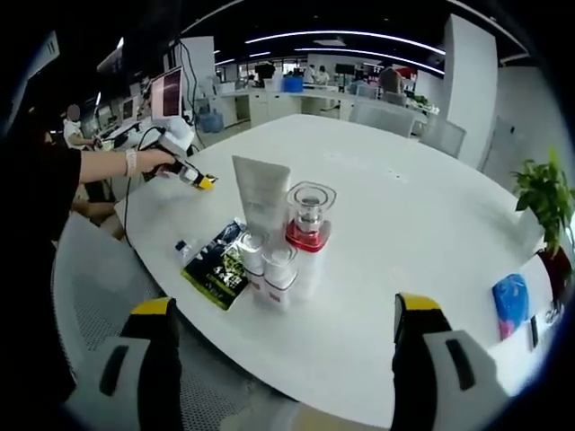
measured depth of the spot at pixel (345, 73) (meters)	3.807
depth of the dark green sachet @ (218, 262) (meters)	0.292
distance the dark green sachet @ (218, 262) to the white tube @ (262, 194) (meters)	0.181
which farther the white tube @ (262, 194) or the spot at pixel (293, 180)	spot at pixel (293, 180)
